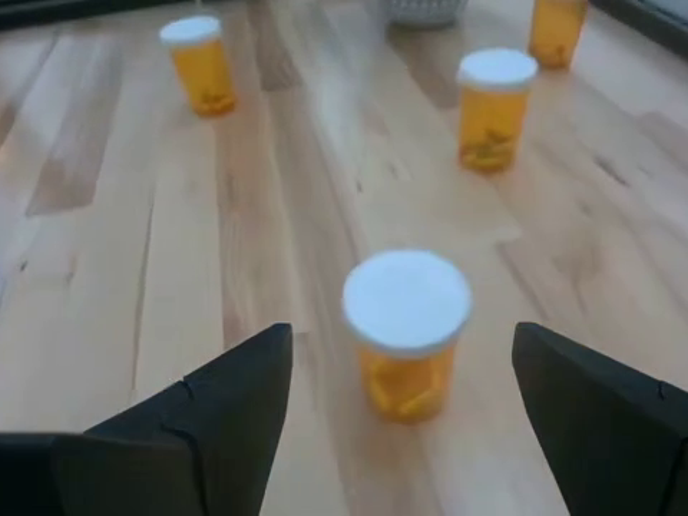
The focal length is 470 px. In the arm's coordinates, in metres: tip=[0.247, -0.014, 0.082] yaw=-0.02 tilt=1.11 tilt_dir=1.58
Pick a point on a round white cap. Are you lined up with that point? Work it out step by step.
Round white cap: at (191, 30)
Spot straight below the gripper: (401, 484)
Error right in the picture ≈ -0.141 m
Error up in the picture ≈ 0.304 m
Picture right, in the arm's axes = (cos(yaw), sin(yaw)) = (cos(-0.02), sin(-0.02)) = (1.000, -0.020)
Picture up, in the arm's axes = (-sin(yaw), cos(yaw)) = (0.020, 1.000)
Move = error right × picture right + error up × picture up = -0.141 × (1.000, -0.020) + 0.304 × (0.020, 1.000) = (-0.135, 0.307) m
New position = tip + move = (0.247, -0.014) + (-0.135, 0.307) = (0.112, 0.293) m
Distance to move = √((-0.135)² + 0.307²) = 0.335 m
Lined up (within 0.02 m)? 0.335 ≥ 0.02, so no
